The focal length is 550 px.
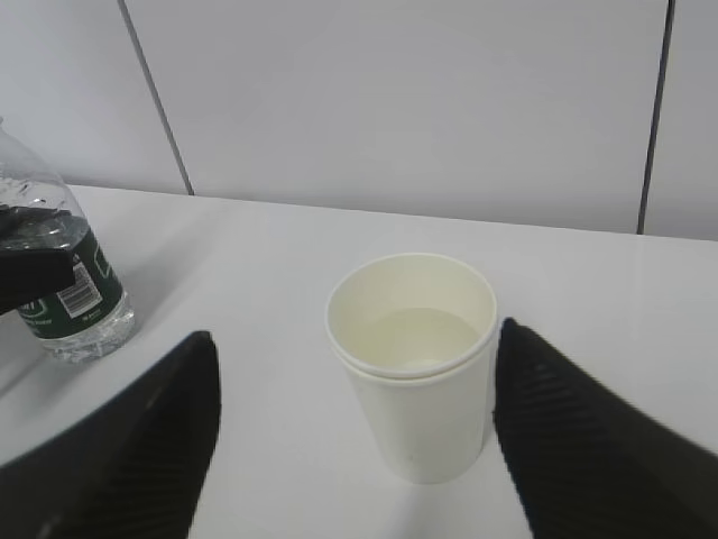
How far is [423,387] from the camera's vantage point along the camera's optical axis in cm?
20.9

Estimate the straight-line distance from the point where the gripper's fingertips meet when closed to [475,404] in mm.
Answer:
131

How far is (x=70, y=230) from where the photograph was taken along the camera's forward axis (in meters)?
0.31

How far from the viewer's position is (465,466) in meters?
0.26

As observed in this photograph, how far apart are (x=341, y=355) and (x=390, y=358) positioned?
0.243ft

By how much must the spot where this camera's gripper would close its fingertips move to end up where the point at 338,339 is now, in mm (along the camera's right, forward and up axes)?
(-9, 115, -13)

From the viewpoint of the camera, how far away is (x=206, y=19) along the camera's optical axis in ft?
1.42

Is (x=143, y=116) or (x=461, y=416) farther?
(x=143, y=116)

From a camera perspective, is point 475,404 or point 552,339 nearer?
point 475,404

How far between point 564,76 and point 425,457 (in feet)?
0.83

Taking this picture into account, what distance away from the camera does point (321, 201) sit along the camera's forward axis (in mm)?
503

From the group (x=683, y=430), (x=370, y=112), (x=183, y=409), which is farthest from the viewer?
(x=370, y=112)

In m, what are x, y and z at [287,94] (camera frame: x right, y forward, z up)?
(-0.060, 0.447, 0.125)

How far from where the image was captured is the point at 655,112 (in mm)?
349

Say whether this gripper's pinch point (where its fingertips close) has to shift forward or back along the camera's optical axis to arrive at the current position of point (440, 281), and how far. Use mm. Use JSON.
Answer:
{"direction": "forward", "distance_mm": 141}

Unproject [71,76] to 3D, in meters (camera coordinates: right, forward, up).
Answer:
(-0.279, 0.534, 0.166)

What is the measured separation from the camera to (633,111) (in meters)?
0.35

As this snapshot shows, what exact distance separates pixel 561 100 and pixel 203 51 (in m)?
0.28

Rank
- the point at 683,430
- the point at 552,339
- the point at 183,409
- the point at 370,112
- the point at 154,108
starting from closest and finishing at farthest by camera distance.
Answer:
the point at 183,409 < the point at 683,430 < the point at 552,339 < the point at 370,112 < the point at 154,108

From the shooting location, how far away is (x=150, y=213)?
529 millimetres

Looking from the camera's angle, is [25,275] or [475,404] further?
[25,275]

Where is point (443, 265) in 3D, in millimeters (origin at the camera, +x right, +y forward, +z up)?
(38, 256, -8)

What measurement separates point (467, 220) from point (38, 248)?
289 mm

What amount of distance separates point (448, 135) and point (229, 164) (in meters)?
0.22

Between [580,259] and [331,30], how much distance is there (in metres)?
0.24

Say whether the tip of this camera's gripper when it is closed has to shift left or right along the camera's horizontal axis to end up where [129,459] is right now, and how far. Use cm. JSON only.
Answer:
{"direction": "left", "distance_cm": 3.1}

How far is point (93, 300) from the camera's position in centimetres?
33.9
